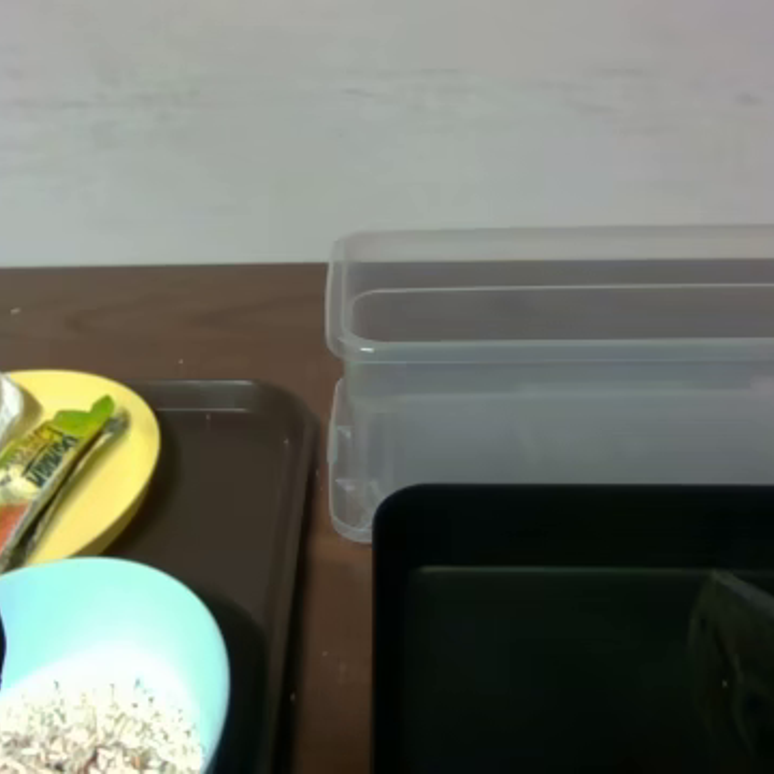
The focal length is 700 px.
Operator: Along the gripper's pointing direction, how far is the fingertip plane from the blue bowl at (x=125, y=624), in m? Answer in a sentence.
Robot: Depth-wise, along the approach, the blue bowl at (x=125, y=624) lies in front of the fingers by 0.123 m.
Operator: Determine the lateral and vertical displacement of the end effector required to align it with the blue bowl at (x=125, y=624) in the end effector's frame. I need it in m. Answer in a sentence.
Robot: The alignment correction needed for the blue bowl at (x=125, y=624) in the gripper frame is 0.076 m left and 0.115 m down.
